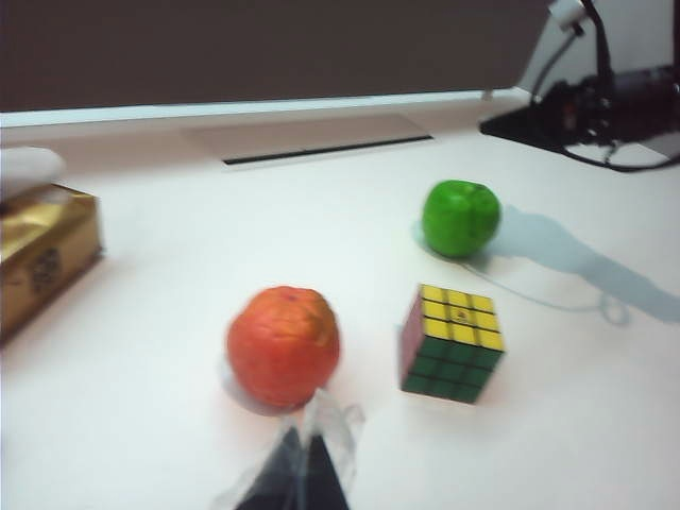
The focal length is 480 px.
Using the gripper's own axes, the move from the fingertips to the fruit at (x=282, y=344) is 3.1 centimetres to the left, 10.1 centimetres down and 15.5 centimetres forward.
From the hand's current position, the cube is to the right.
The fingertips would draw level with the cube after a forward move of 19.1 centimetres.
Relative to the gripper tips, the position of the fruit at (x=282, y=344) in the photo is higher.
